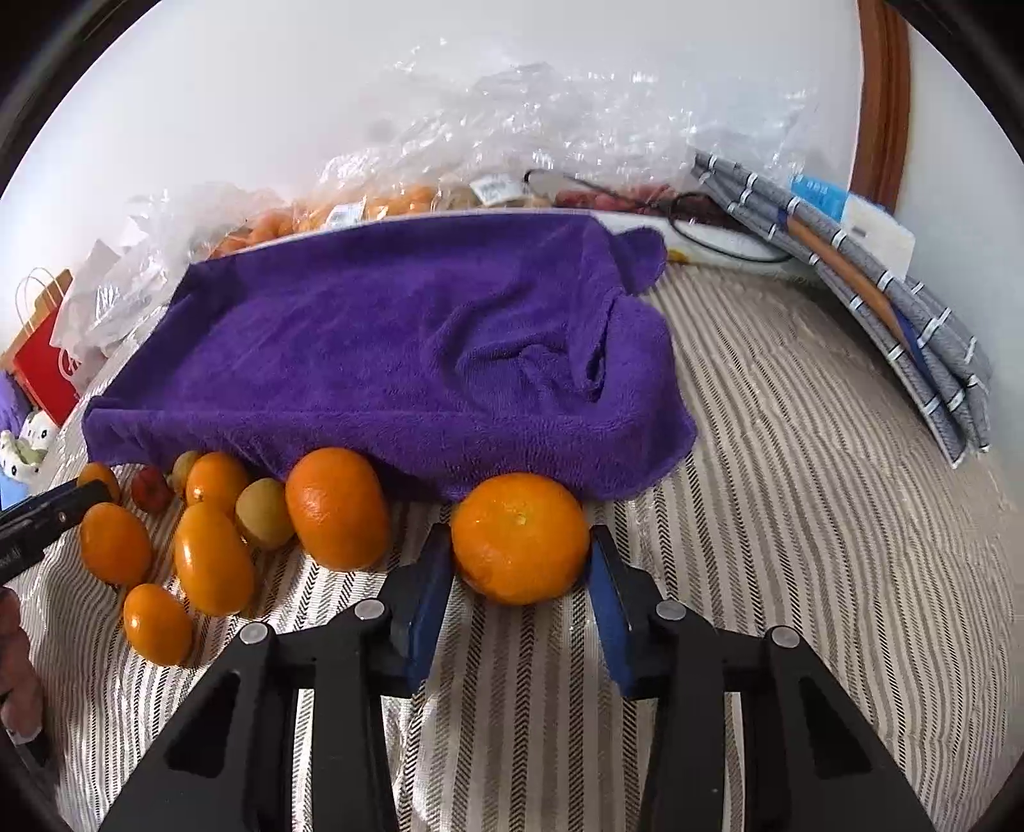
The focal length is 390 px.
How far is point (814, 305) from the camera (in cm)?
24.2
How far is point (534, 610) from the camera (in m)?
0.116
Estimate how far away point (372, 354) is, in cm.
19.7
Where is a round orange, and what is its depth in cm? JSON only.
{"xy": [519, 544], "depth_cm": 10.0}
